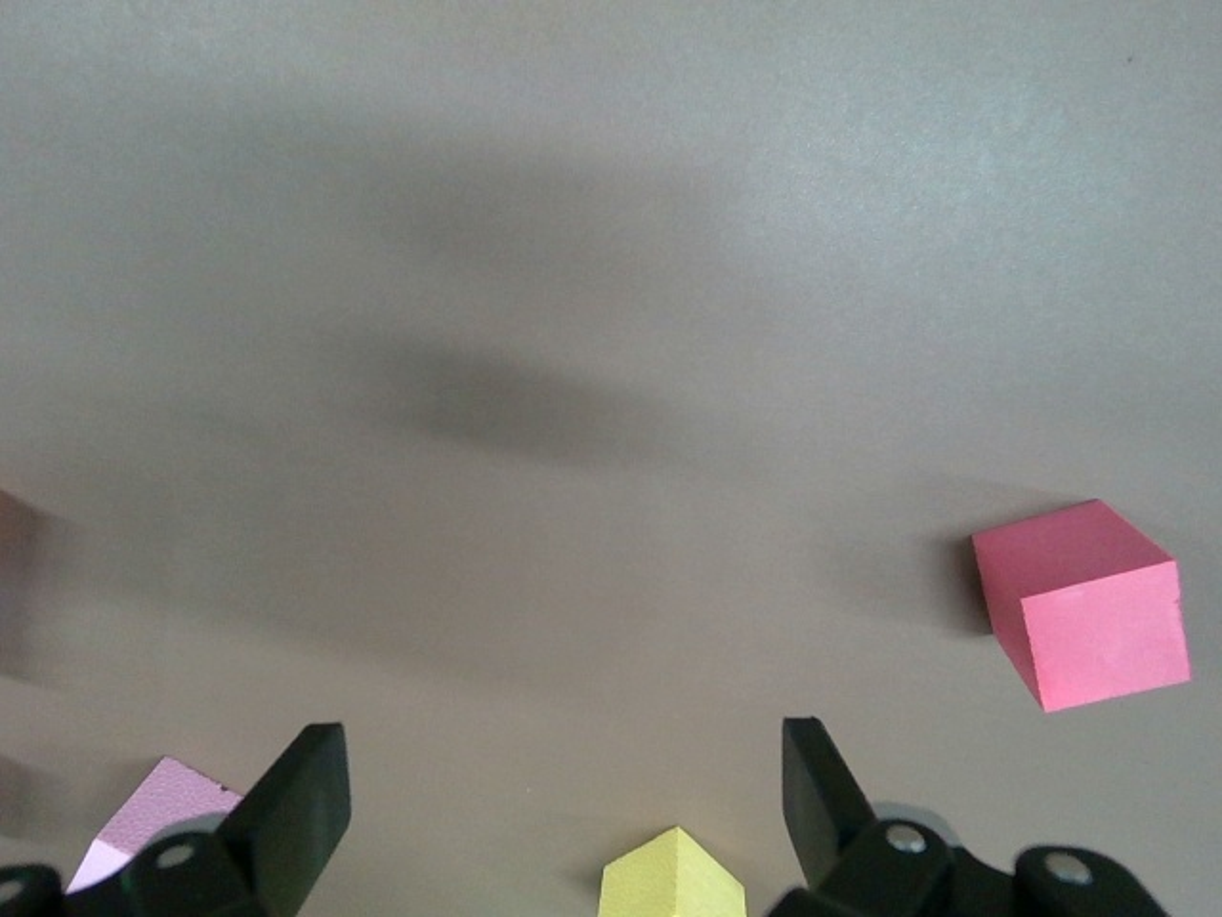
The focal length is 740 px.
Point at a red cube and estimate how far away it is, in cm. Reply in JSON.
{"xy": [1081, 606], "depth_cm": 29.9}
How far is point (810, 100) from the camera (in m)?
0.29
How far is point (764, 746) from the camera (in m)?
0.41
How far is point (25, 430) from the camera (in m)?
0.37
